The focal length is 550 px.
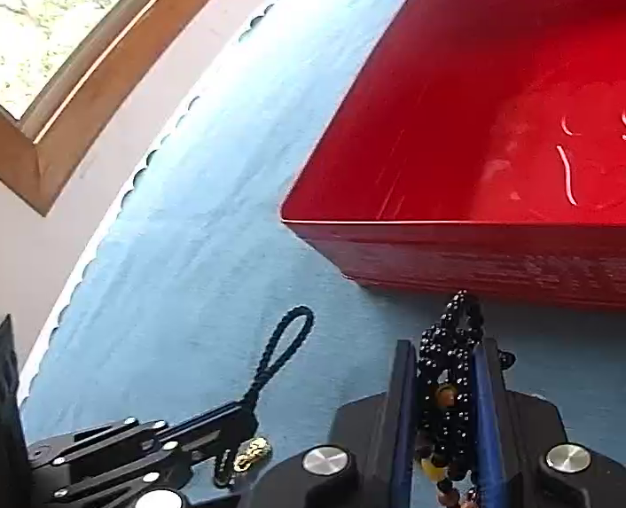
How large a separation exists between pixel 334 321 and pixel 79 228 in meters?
1.287

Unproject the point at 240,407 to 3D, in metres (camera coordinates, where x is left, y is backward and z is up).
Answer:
(0.040, -0.277, -0.079)

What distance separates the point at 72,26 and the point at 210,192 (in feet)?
4.065

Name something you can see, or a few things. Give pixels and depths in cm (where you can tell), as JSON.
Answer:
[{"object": "black bead necklace", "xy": [451, 366]}, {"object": "red tin", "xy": [559, 264], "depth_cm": 19.1}, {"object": "cord", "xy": [280, 355]}]

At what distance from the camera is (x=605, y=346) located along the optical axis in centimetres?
20.0

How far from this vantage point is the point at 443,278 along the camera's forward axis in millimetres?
254

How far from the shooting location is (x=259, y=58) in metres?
0.728

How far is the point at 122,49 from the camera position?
4.777 feet

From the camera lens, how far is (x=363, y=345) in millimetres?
298

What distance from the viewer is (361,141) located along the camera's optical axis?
337mm

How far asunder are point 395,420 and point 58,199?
58.61 inches

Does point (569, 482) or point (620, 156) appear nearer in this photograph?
point (569, 482)

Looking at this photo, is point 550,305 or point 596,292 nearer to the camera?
point 596,292

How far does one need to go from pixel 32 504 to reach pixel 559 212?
11.39 inches

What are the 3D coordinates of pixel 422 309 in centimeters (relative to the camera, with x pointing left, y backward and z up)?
(-5.7, -28.2, -3.0)

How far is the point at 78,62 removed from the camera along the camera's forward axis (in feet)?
4.675

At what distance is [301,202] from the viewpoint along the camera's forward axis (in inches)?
12.18

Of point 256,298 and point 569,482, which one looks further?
point 256,298
